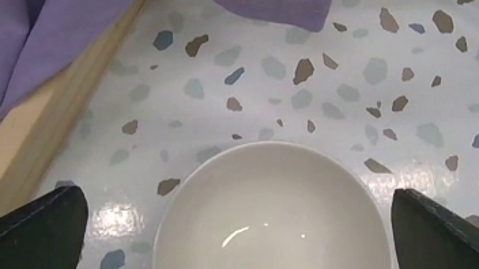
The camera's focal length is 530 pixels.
Prompt: Straight-line distance, gripper fingertips to the white bowl seen at [272, 253], in millimeters? Write numbers in words.
Response: one hundred seventy-seven millimetres

